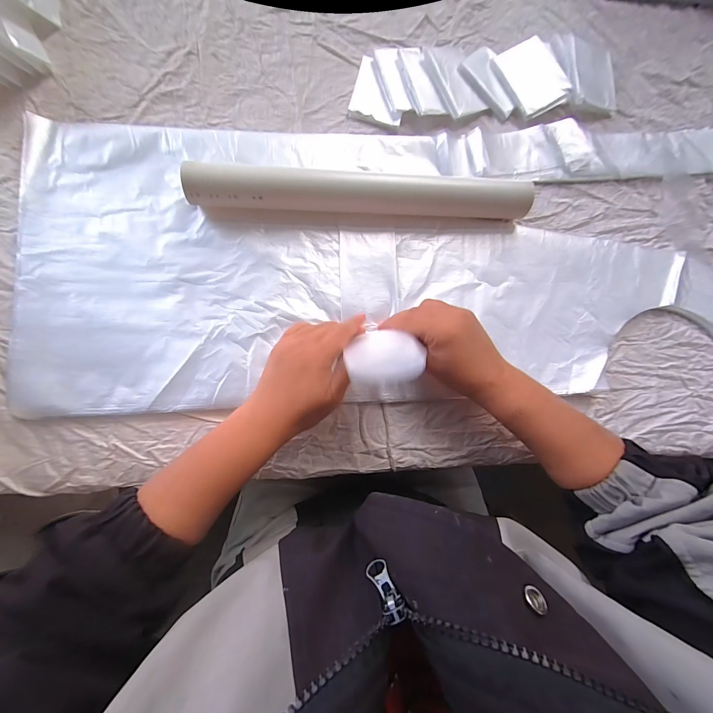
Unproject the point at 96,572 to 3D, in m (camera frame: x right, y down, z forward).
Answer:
(-0.162, 0.135, 0.198)

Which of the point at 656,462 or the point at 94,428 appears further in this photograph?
the point at 94,428

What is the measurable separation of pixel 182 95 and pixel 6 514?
1.949 feet

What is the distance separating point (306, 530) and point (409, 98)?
0.468 m

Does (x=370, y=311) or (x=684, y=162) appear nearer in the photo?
(x=370, y=311)

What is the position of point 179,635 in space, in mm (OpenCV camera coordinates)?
(-96, 151, 172)

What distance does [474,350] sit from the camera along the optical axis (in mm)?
285

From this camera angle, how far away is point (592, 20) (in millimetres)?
430

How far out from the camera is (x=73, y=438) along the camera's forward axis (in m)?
0.305

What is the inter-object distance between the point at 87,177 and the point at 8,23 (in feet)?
0.535

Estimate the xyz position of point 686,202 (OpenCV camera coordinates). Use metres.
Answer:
(0.412, -0.193, 0.397)

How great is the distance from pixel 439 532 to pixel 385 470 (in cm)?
18.6

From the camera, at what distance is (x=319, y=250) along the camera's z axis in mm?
347

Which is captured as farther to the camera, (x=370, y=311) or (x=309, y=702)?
(x=370, y=311)

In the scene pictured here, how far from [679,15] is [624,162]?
269 mm

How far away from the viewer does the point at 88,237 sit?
1.055 ft

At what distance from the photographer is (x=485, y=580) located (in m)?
0.141

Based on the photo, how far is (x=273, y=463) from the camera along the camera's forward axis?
32.6 cm

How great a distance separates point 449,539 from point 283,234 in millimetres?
315

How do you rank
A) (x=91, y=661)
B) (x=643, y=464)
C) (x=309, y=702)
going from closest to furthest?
(x=309, y=702), (x=91, y=661), (x=643, y=464)

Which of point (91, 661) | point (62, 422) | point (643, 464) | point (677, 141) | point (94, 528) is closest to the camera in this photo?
point (91, 661)

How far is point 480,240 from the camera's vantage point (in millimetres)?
364

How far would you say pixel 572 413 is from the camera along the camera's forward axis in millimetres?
277
